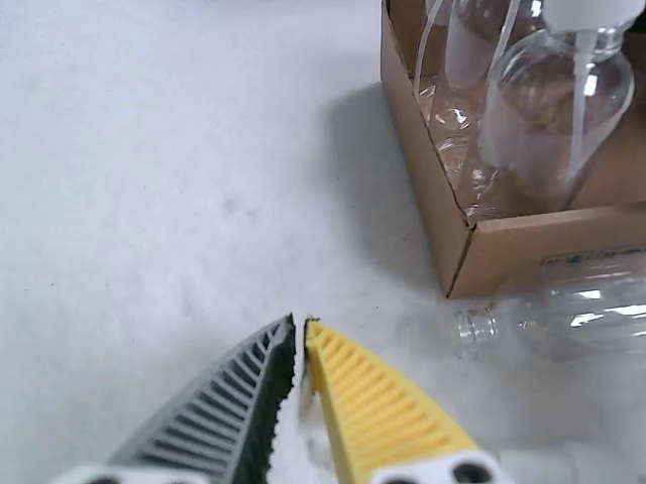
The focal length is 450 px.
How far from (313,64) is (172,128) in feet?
0.311

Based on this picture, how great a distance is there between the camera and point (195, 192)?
0.239 metres

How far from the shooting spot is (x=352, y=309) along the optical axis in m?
0.195

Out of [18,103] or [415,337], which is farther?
[18,103]

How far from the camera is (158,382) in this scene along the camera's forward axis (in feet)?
0.617

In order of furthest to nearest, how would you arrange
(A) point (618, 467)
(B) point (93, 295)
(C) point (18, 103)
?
(C) point (18, 103) → (B) point (93, 295) → (A) point (618, 467)

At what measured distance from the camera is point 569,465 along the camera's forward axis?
6.18 inches

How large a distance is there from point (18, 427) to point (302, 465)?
11.8 cm

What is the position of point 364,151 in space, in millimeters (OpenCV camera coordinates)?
(21, -48, 241)

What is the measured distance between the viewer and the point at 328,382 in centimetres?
10.8

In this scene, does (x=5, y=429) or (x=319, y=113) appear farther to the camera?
(x=319, y=113)

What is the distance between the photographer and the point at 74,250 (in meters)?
0.228

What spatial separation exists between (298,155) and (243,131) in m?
0.039

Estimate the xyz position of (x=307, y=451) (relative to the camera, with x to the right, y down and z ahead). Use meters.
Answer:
(-0.007, 0.077, 0.169)

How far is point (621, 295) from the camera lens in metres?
0.185

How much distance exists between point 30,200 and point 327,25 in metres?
0.209

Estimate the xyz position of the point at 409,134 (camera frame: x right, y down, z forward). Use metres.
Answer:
(0.041, -0.053, 0.222)

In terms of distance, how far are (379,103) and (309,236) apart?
0.316 ft

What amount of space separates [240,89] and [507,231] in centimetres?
19.1

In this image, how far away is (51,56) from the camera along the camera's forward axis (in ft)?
1.061

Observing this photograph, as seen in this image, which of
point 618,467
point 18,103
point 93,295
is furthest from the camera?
point 18,103

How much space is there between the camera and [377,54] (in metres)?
0.283
